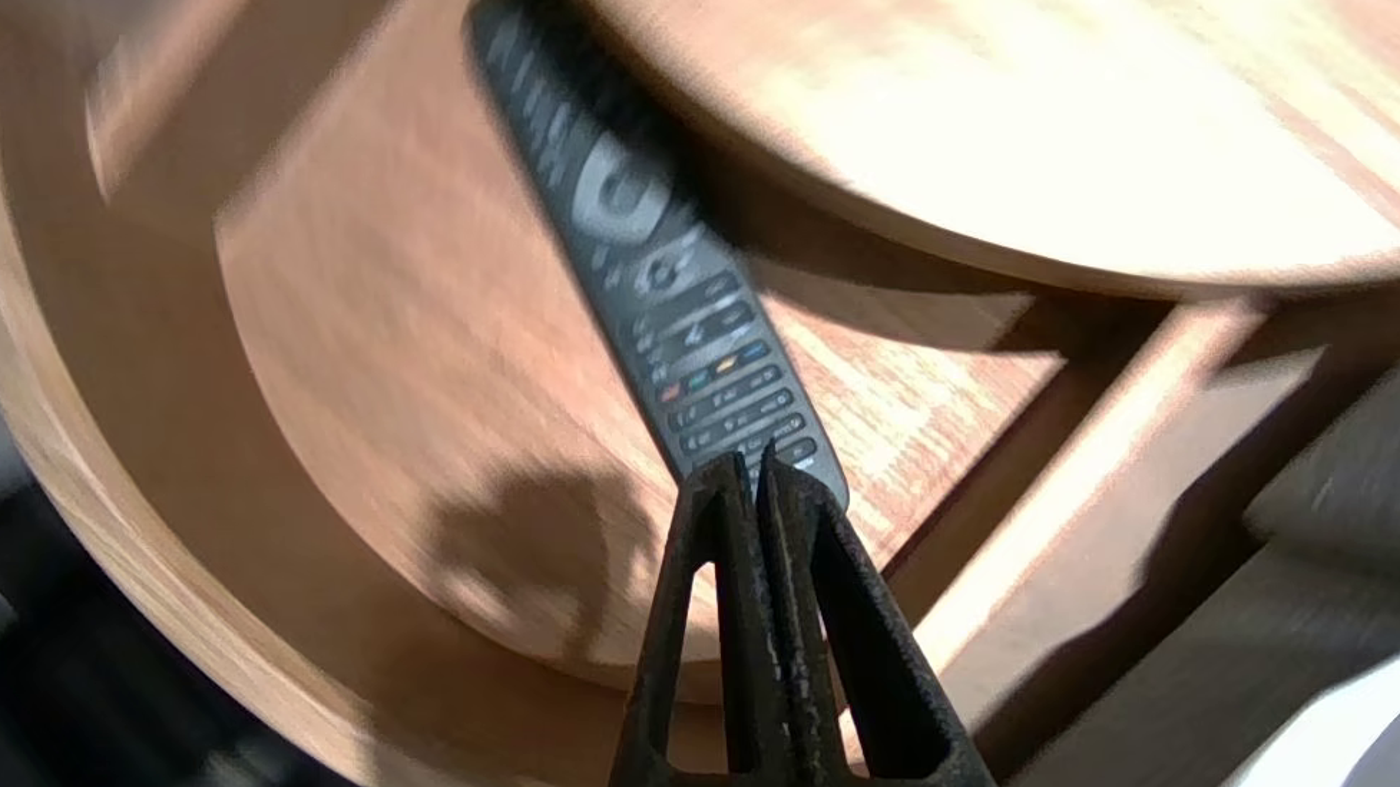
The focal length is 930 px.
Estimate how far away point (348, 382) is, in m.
0.33
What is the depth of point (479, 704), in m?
0.28
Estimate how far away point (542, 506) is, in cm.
32.8
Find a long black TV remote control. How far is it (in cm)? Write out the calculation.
Location: (668, 291)
Edge pixels: (582, 288), (709, 226)
Size in the image = √((709 − 582)² + (288 − 226)²) = 141 px
Physical size ≈ 4.7 cm
Depth = focal length × physical size ÷ size in the image = 930 × 4.7 ÷ 141 = 31.0 cm
